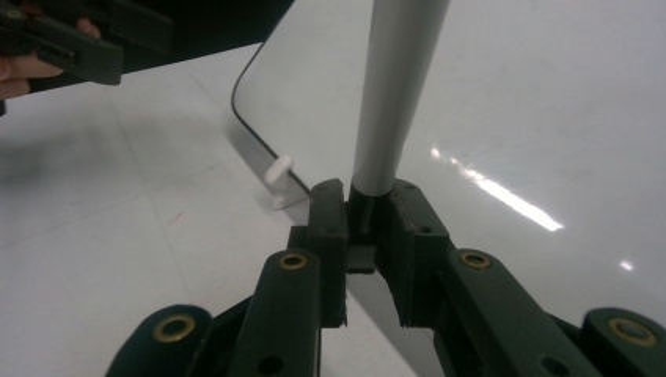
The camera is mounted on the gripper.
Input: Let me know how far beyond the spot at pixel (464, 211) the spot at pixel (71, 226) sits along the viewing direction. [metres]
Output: 0.084
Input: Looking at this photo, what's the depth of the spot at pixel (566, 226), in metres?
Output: 0.127
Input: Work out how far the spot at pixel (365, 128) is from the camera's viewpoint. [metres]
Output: 0.074
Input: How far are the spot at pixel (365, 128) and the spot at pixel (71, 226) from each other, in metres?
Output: 0.250
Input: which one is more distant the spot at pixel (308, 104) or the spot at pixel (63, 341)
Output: spot at pixel (308, 104)
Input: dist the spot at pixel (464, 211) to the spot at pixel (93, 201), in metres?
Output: 0.257
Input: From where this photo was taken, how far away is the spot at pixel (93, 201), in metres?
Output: 0.252
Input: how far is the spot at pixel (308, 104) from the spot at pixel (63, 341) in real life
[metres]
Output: 0.192
